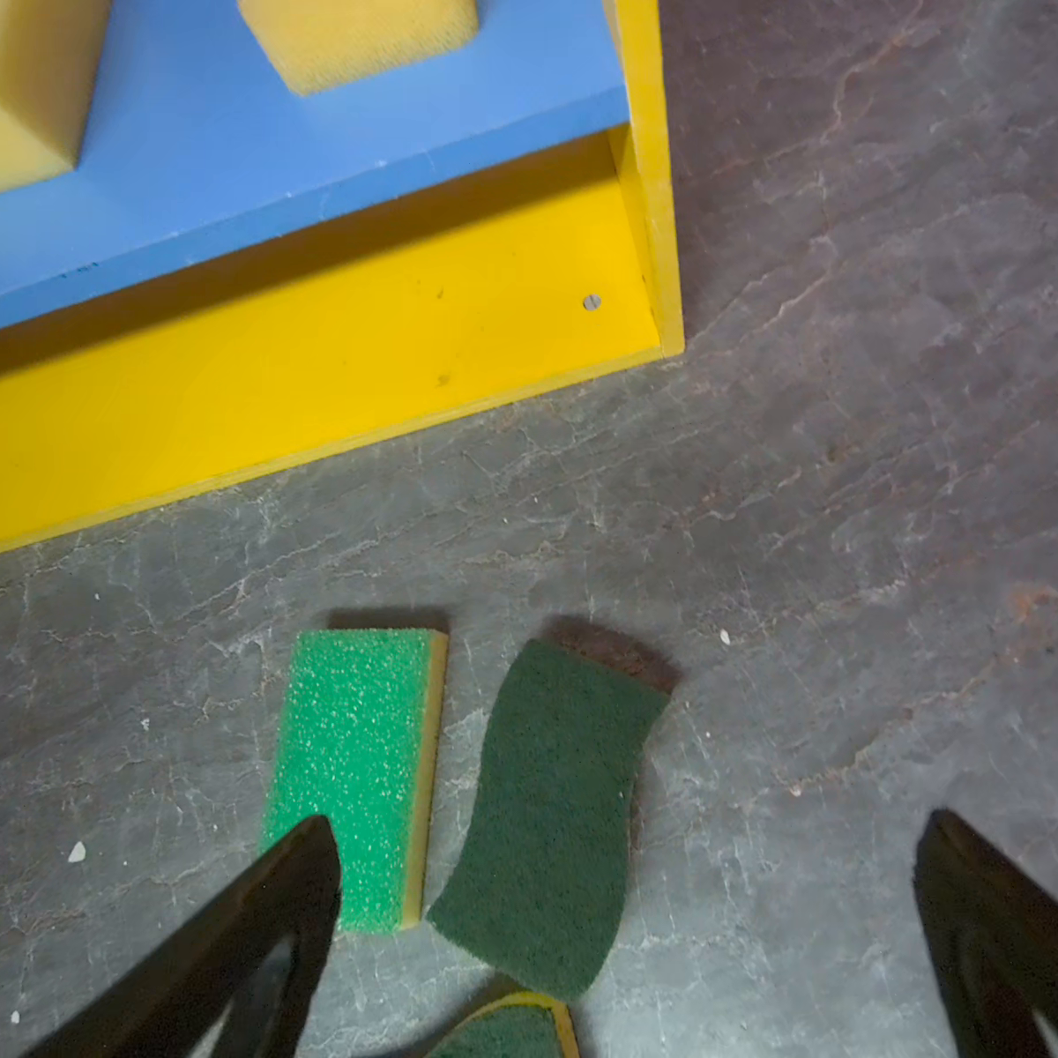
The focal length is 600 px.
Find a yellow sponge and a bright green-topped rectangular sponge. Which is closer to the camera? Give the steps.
Yellow sponge: pixel (331, 41), depth ≈ 19.2 cm
Bright green-topped rectangular sponge: pixel (361, 714), depth ≈ 26.4 cm
Comparison: 19.2 < 26.4
Closer: yellow sponge
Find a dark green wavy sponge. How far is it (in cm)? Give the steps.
Pixel: (537, 887)
Opposite edges: (475, 796), (626, 844)
Apparent size = sqrt((626 - 475)^2 + (844 - 796)^2) = 158 px
Actual size ≈ 6.3 cm
Distance = focal length * actual size / apparent size = 600 * 6.3 / 158 = 23.9 cm
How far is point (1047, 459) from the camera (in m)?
0.271
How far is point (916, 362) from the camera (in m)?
0.295
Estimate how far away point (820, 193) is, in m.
0.333
